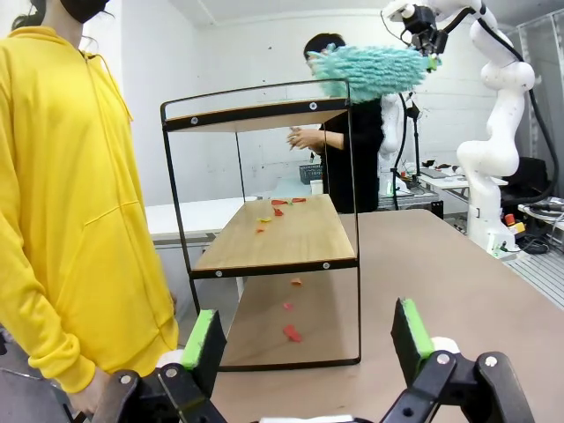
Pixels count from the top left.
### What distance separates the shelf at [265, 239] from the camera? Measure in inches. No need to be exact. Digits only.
18

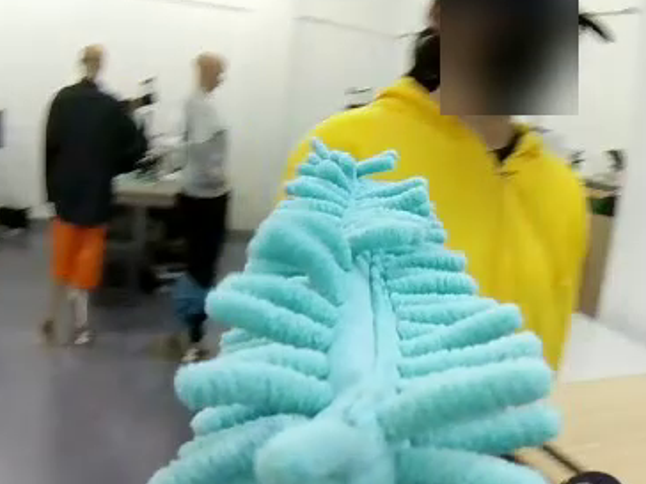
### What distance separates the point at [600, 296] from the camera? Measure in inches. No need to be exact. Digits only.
88

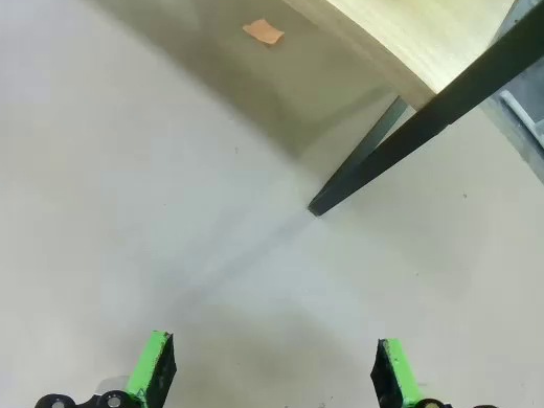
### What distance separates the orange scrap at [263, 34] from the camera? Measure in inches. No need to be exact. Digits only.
12

